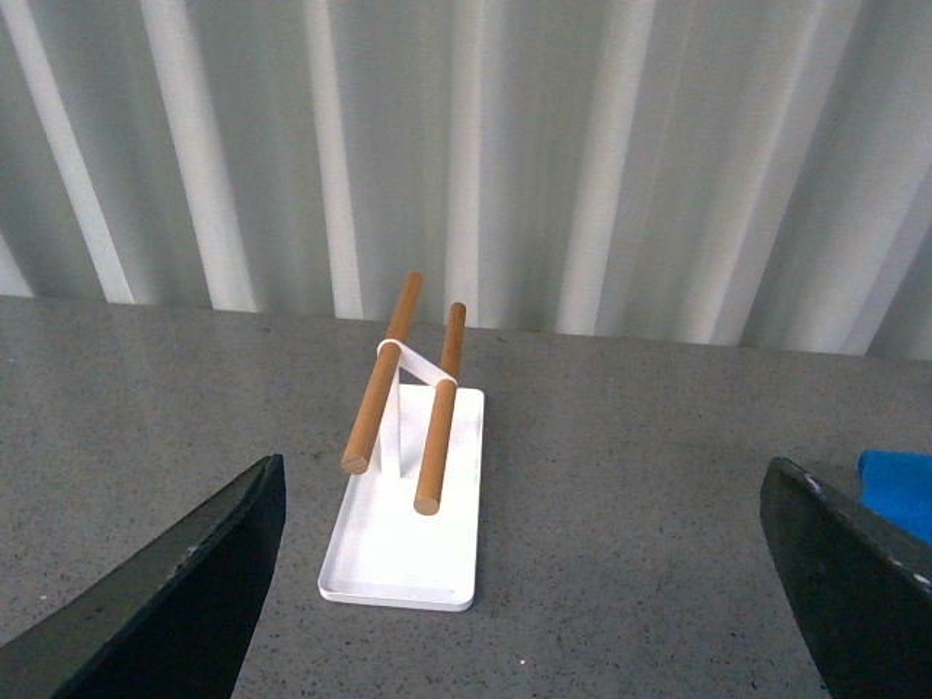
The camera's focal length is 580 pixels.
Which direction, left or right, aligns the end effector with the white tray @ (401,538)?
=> Left, I think.
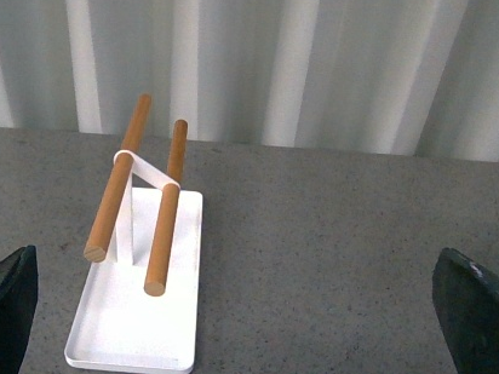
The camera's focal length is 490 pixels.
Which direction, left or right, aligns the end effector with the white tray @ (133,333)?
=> Left, I think.
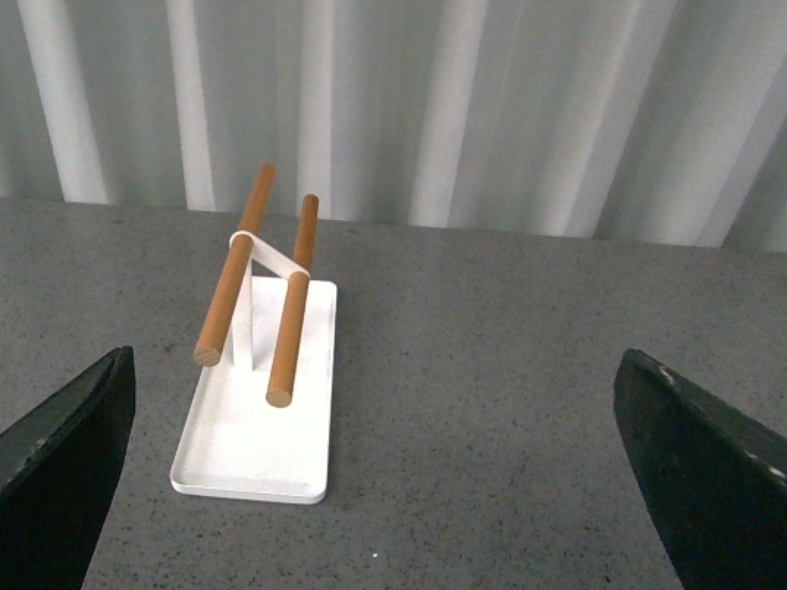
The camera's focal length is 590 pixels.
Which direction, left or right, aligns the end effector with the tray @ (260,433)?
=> Left, I think.
